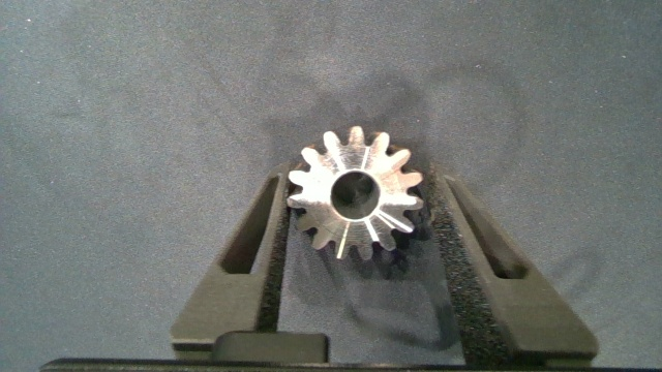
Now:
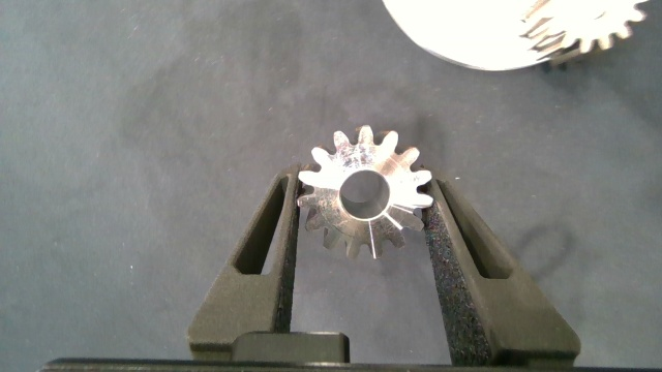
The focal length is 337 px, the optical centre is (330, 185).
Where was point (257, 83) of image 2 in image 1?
out of view
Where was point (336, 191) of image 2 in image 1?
moved
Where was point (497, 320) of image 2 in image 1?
on the gripper
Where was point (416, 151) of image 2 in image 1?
moved
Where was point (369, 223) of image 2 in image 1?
moved
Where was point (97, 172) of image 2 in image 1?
out of view
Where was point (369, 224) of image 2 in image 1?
moved
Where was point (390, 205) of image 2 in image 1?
moved
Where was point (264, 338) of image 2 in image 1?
on the gripper
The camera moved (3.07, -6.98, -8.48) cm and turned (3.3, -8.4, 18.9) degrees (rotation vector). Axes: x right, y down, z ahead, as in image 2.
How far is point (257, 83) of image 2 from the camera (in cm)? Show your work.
In image 1: out of view, so can't triangulate
Depth: about 19.5 cm
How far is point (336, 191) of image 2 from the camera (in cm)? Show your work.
In image 1: it moved, so can't triangulate
Depth: about 10.5 cm
